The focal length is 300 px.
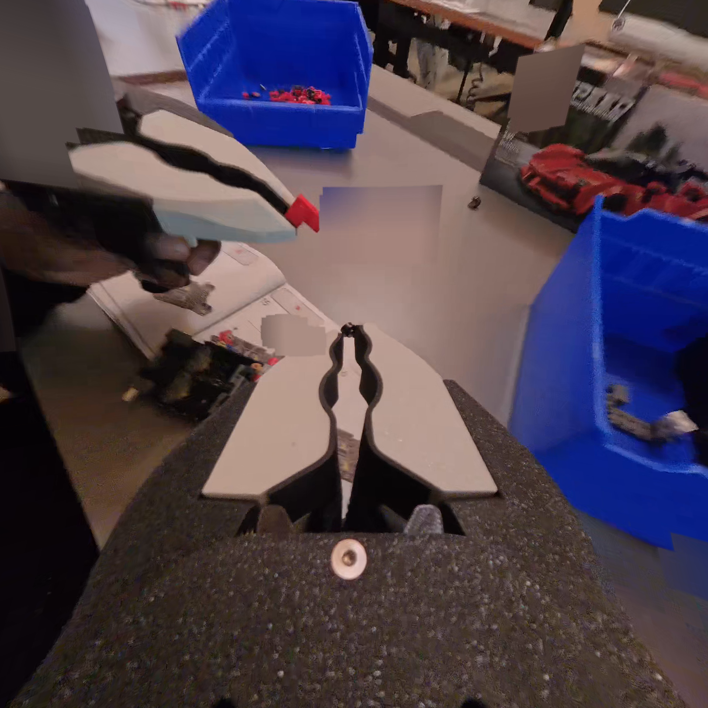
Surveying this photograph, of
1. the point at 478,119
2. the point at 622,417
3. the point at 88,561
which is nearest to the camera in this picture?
the point at 88,561

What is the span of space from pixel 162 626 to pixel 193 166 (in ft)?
0.564

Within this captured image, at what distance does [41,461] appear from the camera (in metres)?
0.182

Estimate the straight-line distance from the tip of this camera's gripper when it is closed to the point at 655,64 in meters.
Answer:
0.499

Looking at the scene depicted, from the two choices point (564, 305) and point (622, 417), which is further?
point (622, 417)

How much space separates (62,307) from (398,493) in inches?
12.08

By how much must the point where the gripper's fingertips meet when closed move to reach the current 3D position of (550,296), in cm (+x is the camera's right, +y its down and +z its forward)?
(16.8, -3.9, 10.8)

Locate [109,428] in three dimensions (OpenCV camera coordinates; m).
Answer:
(-0.158, 0.048, 0.192)

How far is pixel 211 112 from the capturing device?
36.1cm

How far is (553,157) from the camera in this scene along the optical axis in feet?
1.164

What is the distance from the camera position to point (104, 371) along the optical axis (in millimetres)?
214

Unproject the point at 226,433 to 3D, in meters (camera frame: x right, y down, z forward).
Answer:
(-0.033, 0.021, 0.078)

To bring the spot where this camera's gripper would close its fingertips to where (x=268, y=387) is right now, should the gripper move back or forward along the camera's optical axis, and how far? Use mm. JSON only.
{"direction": "back", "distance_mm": 51}

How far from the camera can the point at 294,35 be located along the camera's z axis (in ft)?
1.656

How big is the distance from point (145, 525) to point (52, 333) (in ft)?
0.843

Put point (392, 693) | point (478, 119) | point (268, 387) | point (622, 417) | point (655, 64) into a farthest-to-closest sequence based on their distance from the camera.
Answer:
point (478, 119) → point (655, 64) → point (622, 417) → point (268, 387) → point (392, 693)

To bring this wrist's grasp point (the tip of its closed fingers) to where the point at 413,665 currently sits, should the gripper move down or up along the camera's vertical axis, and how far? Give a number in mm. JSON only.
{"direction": "down", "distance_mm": 51}

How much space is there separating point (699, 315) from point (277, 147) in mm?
513

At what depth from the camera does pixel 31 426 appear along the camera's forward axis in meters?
0.192

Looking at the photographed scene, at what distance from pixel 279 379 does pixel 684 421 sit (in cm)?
30.0

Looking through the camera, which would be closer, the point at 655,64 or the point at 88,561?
the point at 88,561

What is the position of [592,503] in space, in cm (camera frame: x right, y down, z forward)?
(14.1, 8.8, 17.5)

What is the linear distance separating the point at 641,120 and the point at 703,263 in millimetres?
171

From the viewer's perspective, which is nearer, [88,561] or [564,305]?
[88,561]

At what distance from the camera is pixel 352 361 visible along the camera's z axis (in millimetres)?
242

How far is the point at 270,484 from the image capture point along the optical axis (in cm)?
6.5

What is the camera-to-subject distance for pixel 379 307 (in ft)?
0.915
